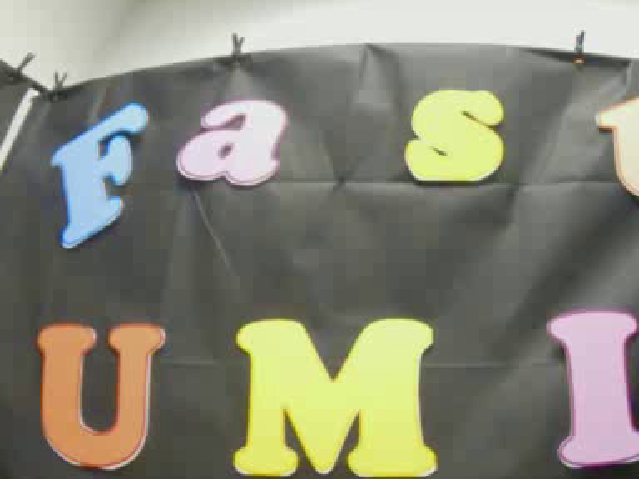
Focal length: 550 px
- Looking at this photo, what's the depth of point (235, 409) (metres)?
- 0.890m.
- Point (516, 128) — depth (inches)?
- 40.4in.
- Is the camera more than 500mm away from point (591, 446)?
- Yep.
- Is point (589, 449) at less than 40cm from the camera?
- Nope.
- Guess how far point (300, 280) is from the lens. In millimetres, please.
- 970mm.
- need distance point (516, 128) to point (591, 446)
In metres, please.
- 0.723m.
